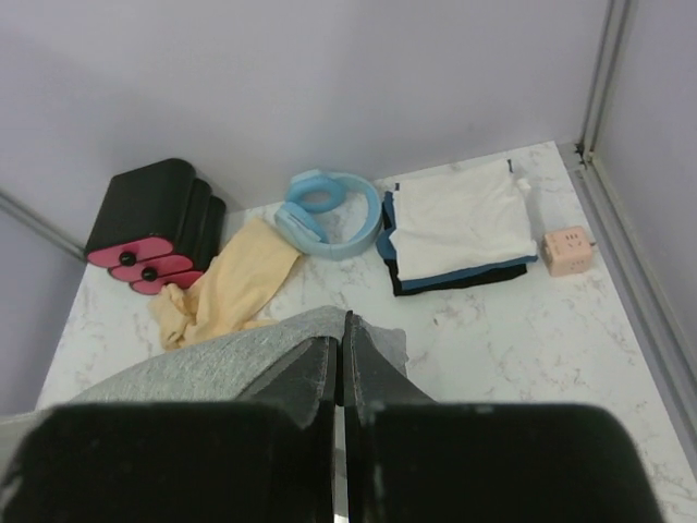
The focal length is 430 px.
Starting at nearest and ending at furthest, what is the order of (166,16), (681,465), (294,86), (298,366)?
(298,366), (681,465), (166,16), (294,86)

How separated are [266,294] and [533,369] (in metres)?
0.480

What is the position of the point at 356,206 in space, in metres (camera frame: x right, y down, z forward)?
(0.021, -0.116, 0.885)

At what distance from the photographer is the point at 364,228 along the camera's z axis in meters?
0.803

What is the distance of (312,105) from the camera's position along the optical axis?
0.749 m

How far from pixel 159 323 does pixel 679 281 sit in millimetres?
860

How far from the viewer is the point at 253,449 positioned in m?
0.032

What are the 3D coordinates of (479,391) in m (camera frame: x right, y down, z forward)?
(0.197, 0.191, 0.628)

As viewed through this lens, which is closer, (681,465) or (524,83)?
(681,465)

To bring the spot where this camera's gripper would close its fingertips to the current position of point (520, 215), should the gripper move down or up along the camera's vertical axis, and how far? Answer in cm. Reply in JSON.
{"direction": "up", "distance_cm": 9.6}

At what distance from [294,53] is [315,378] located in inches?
26.91

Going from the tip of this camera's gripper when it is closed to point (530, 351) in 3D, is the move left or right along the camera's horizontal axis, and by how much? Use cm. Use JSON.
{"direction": "right", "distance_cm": 27.8}

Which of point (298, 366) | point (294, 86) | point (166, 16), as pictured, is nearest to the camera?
point (298, 366)

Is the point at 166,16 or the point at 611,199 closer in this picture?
the point at 166,16

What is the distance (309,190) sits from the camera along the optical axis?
0.837 metres

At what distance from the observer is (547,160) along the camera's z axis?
31.53 inches

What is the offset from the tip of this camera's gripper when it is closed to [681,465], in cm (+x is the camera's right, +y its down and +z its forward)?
(41.1, 22.7, 36.7)

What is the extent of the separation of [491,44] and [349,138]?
0.290m

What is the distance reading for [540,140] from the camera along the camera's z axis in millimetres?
824

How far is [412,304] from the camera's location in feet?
2.404

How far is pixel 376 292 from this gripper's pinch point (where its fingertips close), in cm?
62.0

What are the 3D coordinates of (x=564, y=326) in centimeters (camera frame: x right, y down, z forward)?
(32.9, 9.6, 63.9)

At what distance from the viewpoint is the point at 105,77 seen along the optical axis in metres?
0.696

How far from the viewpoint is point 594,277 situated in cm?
66.3

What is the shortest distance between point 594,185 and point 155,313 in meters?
0.871

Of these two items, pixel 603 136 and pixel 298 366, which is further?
pixel 603 136

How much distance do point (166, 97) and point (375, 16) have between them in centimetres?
37.7
